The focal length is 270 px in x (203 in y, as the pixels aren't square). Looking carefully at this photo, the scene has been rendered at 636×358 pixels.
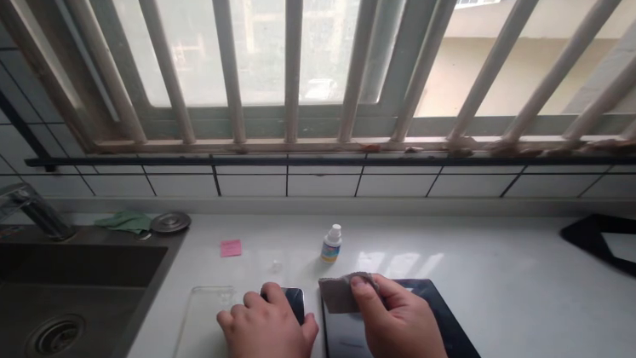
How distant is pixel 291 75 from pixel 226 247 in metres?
0.426

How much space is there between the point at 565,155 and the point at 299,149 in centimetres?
47.9

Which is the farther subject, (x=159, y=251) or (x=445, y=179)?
(x=445, y=179)

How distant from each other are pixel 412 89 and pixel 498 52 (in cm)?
12.0

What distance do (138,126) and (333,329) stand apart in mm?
565

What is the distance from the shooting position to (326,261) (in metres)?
0.495

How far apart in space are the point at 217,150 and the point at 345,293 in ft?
1.296

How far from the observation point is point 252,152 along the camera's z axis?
0.528 metres

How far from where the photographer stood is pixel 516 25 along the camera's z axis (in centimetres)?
45.4

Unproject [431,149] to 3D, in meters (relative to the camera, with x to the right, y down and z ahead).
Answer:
(0.201, -0.070, 0.564)

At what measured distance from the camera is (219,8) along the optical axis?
37.8 cm

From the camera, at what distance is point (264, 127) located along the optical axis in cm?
51.0

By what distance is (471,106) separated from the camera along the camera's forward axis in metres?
0.530

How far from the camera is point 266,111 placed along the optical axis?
495mm

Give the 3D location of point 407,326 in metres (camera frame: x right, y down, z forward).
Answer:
(0.081, 0.184, 0.270)

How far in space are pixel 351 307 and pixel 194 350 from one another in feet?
0.720

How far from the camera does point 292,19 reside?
15.70 inches

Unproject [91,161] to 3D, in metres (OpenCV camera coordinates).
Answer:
(-0.471, -0.051, 0.491)

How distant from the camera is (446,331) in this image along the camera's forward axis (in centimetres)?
40.4
